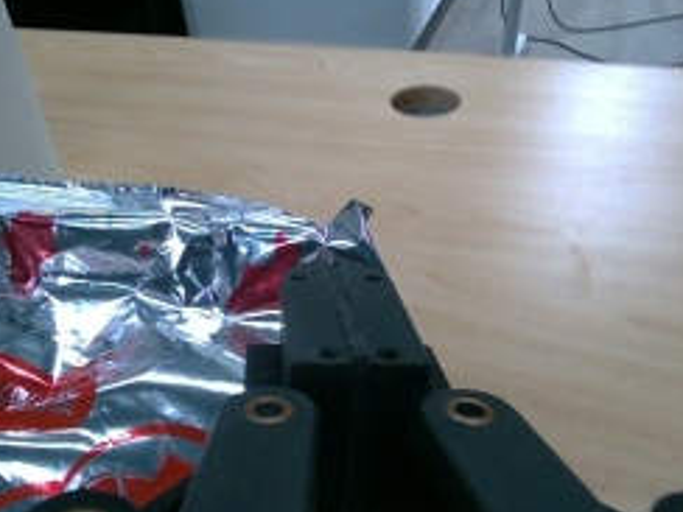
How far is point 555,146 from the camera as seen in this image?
1.307 ft

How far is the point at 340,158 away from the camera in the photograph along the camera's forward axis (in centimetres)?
40.1

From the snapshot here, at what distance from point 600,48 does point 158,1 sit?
1360mm

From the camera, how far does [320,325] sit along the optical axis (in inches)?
3.50

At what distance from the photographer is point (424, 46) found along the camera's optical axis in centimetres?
200.9

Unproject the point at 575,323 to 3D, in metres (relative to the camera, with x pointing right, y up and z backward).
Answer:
(0.104, -0.030, -0.284)

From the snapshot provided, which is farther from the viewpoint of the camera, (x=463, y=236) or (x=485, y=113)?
(x=485, y=113)

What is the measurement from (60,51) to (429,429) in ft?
2.056

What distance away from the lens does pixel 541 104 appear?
439mm

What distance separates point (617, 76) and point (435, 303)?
0.274m

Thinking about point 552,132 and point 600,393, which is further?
point 552,132

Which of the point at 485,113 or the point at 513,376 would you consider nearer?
the point at 513,376

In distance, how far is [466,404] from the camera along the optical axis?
0.248 ft

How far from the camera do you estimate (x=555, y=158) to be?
38.7 cm

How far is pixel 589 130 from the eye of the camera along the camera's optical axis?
1.350 ft

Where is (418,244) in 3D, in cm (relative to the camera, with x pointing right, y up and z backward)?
(4.0, 0.6, -33.0)

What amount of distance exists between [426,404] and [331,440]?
0.57 inches

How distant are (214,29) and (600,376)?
1.976 m

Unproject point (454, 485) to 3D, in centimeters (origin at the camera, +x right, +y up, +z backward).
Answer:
(1.1, -2.4, -6.3)

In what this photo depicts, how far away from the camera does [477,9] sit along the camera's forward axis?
2.233 m

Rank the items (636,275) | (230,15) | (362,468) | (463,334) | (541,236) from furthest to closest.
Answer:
(230,15)
(541,236)
(636,275)
(463,334)
(362,468)

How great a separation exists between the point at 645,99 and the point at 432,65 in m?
0.154

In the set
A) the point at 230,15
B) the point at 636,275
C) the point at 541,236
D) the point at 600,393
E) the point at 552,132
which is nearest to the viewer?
the point at 600,393
